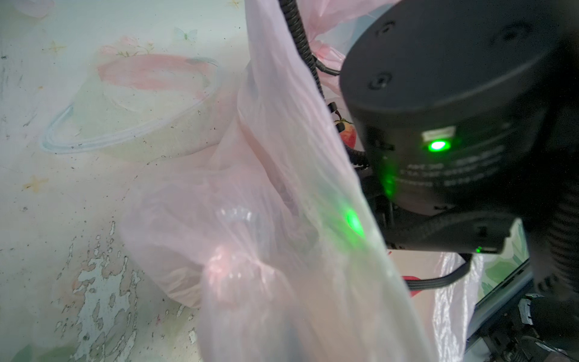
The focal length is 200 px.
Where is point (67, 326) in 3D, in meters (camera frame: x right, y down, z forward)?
(-0.224, 0.127, 0.209)

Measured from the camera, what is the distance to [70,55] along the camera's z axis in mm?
313

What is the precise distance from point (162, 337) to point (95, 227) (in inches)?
5.77

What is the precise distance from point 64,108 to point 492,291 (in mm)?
678

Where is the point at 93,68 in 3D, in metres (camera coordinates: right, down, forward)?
(-0.293, -0.185, 0.313)

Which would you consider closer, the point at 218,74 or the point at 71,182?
the point at 71,182

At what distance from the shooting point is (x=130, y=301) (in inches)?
8.96

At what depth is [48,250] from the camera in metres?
0.23

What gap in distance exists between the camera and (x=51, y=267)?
0.733ft

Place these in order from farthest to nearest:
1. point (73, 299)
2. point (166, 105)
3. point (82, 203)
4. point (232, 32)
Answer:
point (232, 32)
point (166, 105)
point (82, 203)
point (73, 299)

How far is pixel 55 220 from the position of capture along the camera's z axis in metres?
0.24

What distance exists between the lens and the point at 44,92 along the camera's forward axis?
0.936 feet

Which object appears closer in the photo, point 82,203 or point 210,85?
point 82,203

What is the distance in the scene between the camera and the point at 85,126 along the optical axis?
28.1 cm

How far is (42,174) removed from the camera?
25.1cm

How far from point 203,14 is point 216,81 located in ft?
0.53

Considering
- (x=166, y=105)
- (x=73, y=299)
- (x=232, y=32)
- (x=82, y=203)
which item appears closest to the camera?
(x=73, y=299)

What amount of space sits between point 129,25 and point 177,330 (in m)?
0.47

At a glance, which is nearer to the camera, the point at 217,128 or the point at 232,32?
the point at 217,128

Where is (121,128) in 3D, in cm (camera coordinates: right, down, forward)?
(-23.1, -9.0, 29.0)

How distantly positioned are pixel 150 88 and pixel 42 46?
0.17 m

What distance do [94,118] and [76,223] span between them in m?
0.14

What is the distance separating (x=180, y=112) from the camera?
318 millimetres
